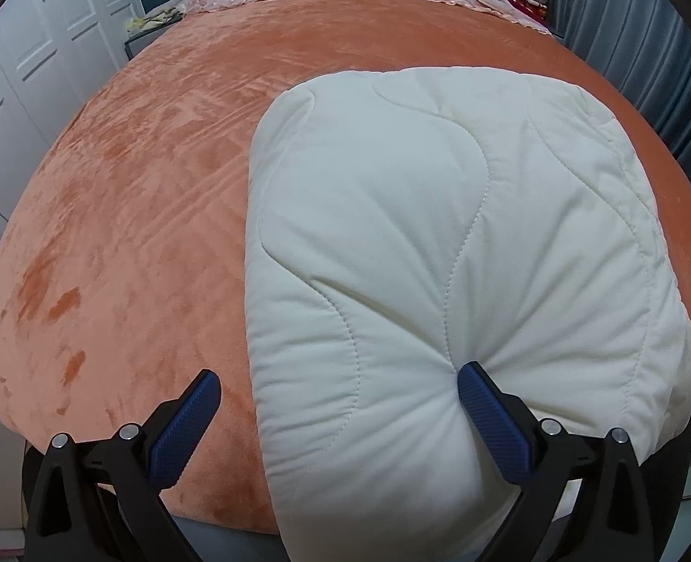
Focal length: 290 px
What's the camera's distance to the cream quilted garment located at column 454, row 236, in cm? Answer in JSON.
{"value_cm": 11.3}
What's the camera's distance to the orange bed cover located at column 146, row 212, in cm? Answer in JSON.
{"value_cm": 22.7}
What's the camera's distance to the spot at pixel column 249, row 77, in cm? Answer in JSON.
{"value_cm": 34.2}
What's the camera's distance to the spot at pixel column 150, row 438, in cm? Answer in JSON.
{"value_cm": 6.0}
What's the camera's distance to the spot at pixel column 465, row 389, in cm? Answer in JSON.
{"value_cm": 9.9}
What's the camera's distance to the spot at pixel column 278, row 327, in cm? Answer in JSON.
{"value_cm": 11.4}
